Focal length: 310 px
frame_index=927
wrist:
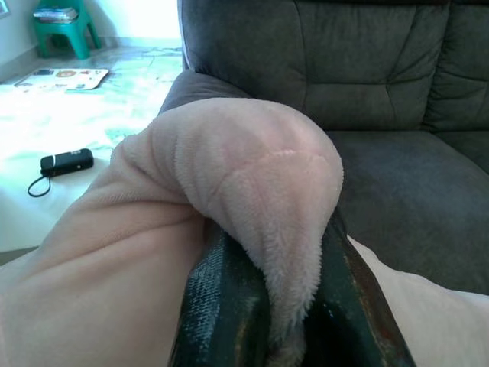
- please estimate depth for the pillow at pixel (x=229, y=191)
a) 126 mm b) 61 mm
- b
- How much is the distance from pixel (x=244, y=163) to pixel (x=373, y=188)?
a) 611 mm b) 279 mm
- a
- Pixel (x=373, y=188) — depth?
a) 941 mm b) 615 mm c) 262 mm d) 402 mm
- b
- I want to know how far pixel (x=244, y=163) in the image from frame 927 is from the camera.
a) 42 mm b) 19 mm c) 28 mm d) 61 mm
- d
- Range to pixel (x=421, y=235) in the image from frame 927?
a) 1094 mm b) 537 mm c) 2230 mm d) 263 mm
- b
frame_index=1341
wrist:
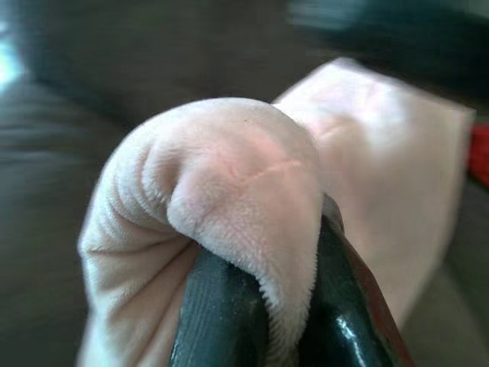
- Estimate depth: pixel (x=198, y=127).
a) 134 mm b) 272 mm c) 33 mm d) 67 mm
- d
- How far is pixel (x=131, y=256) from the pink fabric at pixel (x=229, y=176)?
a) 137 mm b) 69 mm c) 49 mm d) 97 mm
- c
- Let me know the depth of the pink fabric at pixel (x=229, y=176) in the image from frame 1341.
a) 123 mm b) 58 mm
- b
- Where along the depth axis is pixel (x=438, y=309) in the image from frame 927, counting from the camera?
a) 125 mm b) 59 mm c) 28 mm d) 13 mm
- a
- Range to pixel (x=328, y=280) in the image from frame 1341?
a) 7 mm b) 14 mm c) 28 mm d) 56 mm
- d
